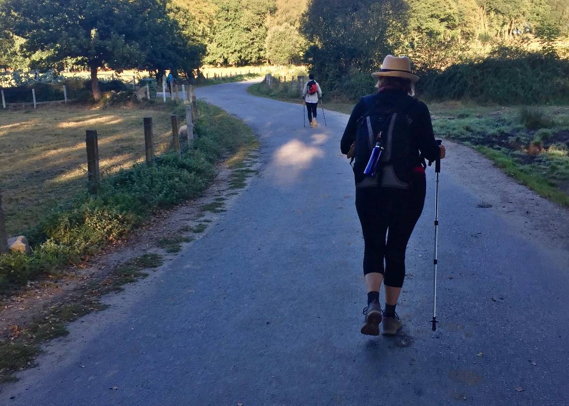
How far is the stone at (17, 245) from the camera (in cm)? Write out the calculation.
Edge pixels: (7, 244), (29, 244)
True span ≈ 23.9 cm
Span in the image = 29 - 7 = 22 px
Focal length ≈ 600 px
Distance from the camera = focal length * true span / span in the image = 600 * 23.9 / 22 = 651.8 cm
